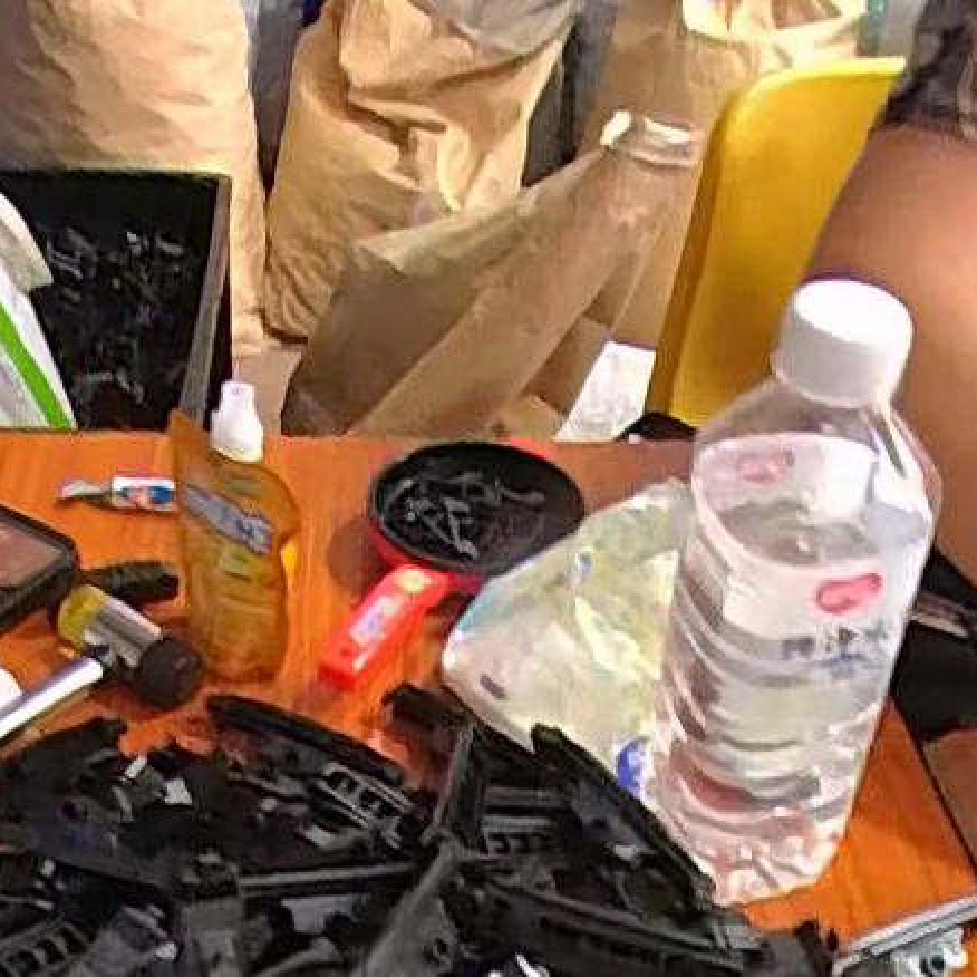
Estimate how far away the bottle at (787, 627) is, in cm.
40.7
